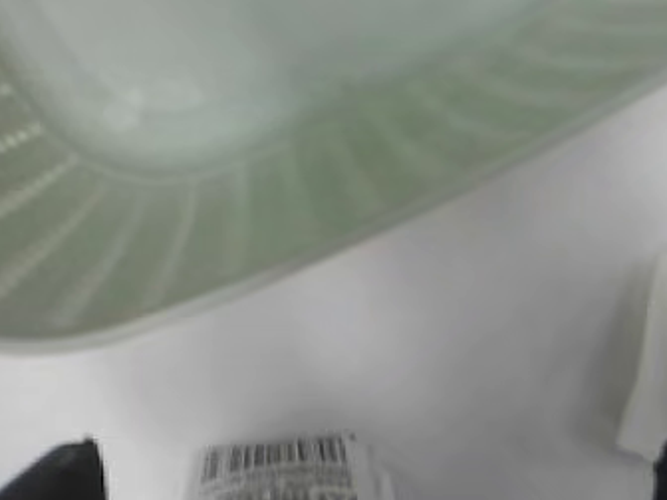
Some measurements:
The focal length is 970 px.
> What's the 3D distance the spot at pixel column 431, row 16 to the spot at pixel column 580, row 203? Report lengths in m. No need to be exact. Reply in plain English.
Between the spot at pixel column 431, row 16 and the spot at pixel column 580, row 203, the distance is 0.05 m.
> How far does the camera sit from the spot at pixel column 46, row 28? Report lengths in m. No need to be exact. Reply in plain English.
The range from the camera to the spot at pixel column 46, row 28 is 0.21 m.
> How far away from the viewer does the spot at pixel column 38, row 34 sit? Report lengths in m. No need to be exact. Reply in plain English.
Seen from the camera, the spot at pixel column 38, row 34 lies at a depth of 0.21 m.
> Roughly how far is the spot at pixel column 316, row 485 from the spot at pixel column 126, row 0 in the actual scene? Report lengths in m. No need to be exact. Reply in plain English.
Measured point to point, the spot at pixel column 316, row 485 and the spot at pixel column 126, row 0 are 0.11 m apart.
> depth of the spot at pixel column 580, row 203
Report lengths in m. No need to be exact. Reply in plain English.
The camera sees the spot at pixel column 580, row 203 at a depth of 0.22 m.
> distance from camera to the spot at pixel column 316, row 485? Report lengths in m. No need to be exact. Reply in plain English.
The z-distance from the camera to the spot at pixel column 316, row 485 is 0.19 m.
